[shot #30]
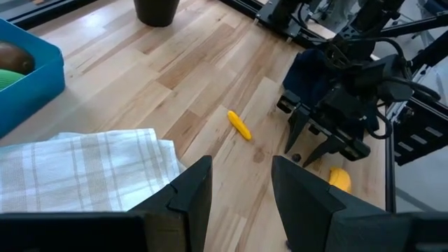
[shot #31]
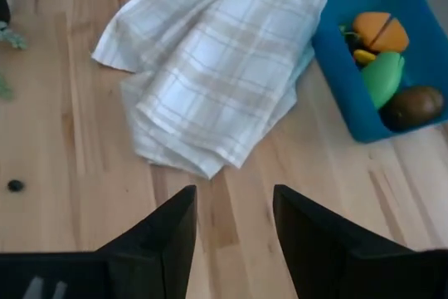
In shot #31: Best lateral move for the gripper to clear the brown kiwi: left.
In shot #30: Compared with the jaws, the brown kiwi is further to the left in the image.
